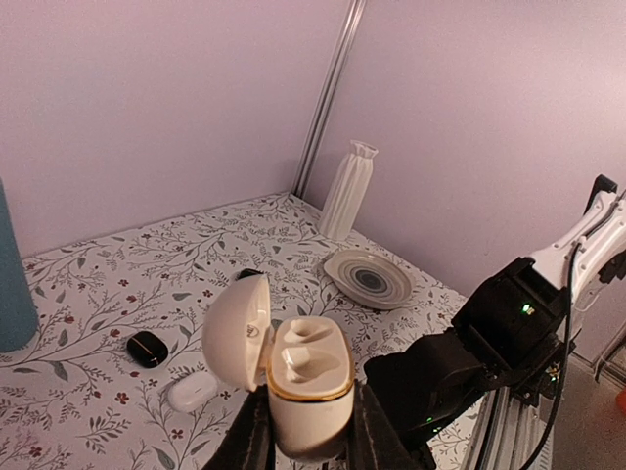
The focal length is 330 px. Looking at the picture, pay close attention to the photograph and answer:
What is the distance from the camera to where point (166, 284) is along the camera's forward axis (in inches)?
20.14

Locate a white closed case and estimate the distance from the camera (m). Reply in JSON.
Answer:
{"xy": [191, 391], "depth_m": 0.341}

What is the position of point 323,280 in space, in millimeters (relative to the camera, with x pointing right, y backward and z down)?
(27, -658, 99)

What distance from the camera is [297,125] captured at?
35.18 inches

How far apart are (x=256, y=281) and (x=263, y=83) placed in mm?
713

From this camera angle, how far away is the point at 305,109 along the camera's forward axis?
87.9 centimetres

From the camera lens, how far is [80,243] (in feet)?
1.69

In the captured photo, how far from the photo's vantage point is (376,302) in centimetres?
61.7

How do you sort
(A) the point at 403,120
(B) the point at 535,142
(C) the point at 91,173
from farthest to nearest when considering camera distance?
1. (A) the point at 403,120
2. (B) the point at 535,142
3. (C) the point at 91,173

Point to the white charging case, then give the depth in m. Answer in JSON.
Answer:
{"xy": [305, 377], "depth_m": 0.076}

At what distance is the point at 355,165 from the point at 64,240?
2.033ft

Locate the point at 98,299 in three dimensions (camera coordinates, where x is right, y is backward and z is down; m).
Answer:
(-0.320, -0.429, 0.104)

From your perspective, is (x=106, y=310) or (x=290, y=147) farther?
(x=290, y=147)

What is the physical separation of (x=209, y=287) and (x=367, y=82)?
66.5 cm

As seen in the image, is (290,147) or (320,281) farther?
(290,147)

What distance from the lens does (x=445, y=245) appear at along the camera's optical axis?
2.667 feet

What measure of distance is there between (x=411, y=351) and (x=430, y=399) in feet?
0.12

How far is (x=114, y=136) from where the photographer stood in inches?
19.29

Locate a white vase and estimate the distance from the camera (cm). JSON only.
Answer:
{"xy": [348, 189], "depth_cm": 76.0}

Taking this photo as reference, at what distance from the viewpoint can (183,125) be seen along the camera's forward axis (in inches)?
23.55
